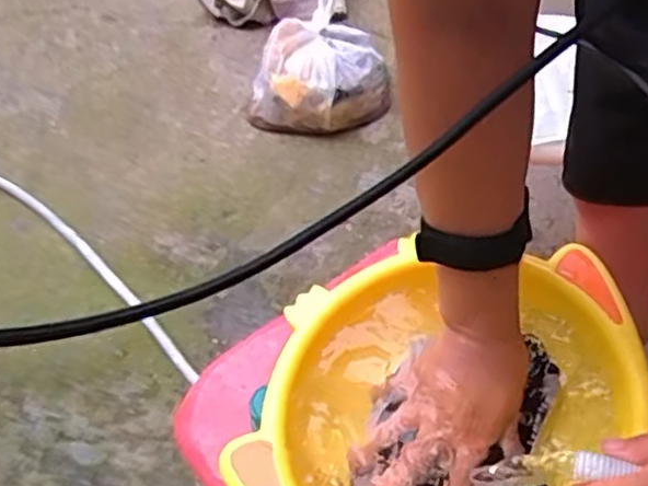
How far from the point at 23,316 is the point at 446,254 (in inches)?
53.85

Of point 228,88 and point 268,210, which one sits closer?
point 268,210

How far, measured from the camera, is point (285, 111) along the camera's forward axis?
138.5 centimetres

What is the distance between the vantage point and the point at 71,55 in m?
1.62

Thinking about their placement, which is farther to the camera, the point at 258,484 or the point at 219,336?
the point at 219,336

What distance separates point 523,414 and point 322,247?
0.81 meters

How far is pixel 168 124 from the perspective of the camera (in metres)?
1.49

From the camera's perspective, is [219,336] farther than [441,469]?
Yes

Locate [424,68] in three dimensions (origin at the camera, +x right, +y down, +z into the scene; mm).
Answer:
(50, -83, 353)

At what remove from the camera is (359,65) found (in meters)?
1.35

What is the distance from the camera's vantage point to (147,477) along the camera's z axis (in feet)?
3.60

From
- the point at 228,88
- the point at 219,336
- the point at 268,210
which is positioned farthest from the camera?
the point at 228,88

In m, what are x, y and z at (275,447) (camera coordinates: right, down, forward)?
(-0.029, 0.133, 0.480)

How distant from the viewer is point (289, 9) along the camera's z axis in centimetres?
151.6

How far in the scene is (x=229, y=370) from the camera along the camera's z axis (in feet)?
1.99

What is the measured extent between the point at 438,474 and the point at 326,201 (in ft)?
3.10

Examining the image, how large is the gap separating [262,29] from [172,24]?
7.32 inches

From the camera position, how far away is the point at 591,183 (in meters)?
0.61

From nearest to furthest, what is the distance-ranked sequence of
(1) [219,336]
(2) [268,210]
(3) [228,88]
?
(1) [219,336], (2) [268,210], (3) [228,88]

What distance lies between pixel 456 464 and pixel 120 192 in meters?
1.06

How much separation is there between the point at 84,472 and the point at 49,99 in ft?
2.49

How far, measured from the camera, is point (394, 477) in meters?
0.47

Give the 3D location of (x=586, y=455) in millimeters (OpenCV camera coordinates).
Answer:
(156, 127, 408)
